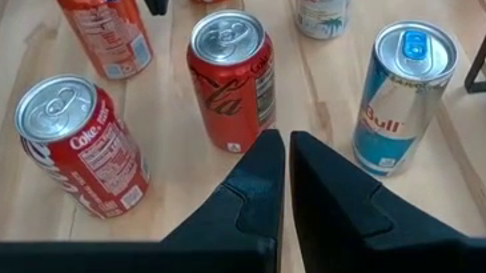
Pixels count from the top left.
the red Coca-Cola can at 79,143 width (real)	59 mm
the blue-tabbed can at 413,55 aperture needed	50 mm
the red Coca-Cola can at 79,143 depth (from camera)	277 mm
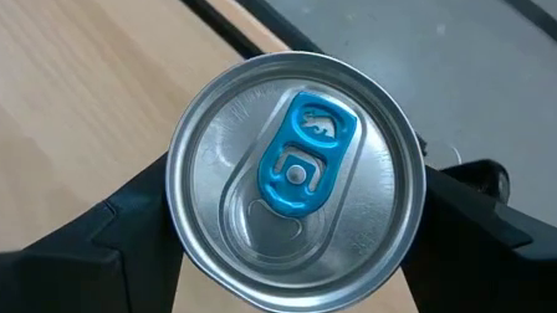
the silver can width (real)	50 mm
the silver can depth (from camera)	78 mm
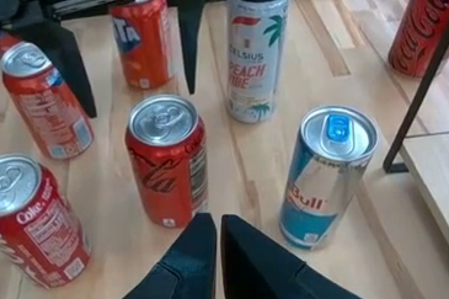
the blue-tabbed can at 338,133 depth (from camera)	274 mm
